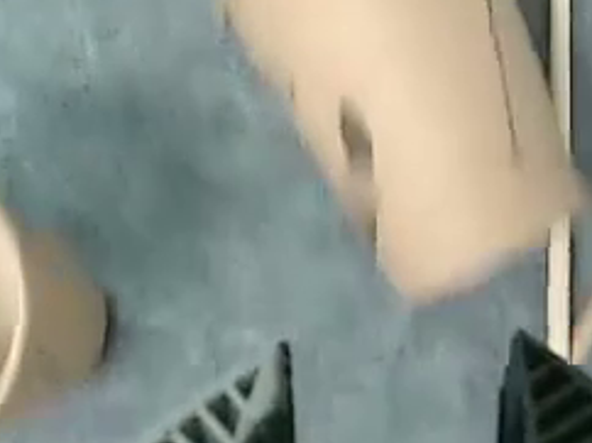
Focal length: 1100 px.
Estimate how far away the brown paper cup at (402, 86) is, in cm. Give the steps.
Actual size ≈ 6.0 cm
Endpoints: (307, 144), (521, 15)
Apparent size = √((521 − 307)² + (144 − 15)²) = 250 px
Distance = focal length × actual size ÷ apparent size = 1100 × 6.0 ÷ 250 = 26.4 cm
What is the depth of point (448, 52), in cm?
25.1
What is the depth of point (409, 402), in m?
0.304
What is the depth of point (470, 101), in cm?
25.2
